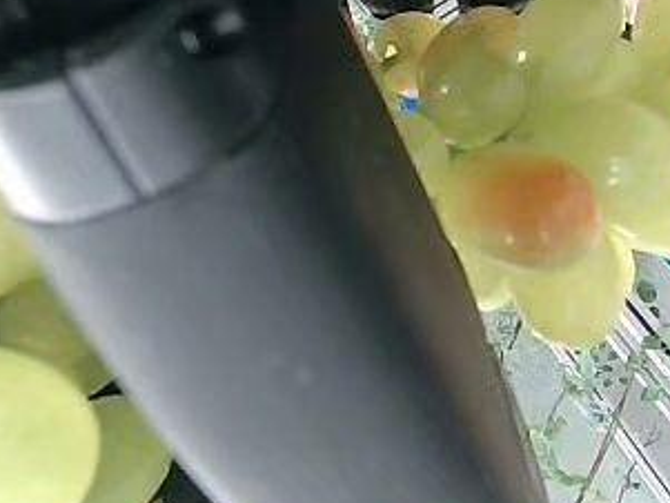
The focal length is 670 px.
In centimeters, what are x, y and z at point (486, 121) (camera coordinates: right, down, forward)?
(2.5, -2.1, 10.6)

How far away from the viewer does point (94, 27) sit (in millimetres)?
51

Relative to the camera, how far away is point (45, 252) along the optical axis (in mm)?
57

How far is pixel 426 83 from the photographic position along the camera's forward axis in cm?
10.8

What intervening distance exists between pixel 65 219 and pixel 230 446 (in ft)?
0.085

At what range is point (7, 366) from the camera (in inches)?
3.33

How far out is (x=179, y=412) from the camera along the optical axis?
0.213ft

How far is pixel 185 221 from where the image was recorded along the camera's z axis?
5.4 cm

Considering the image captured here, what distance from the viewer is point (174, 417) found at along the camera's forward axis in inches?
2.58

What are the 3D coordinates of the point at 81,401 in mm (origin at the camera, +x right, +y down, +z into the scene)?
(-30, 18, 89)

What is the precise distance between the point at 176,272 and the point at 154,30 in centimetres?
1.9

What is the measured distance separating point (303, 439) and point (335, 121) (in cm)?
3.0

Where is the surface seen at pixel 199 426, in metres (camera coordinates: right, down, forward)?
(-0.012, 0.016, 0.065)

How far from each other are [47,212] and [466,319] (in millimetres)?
41

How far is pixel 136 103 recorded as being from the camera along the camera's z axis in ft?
0.163

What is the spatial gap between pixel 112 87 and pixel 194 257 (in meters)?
0.015

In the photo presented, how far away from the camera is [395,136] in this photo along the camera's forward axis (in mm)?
63
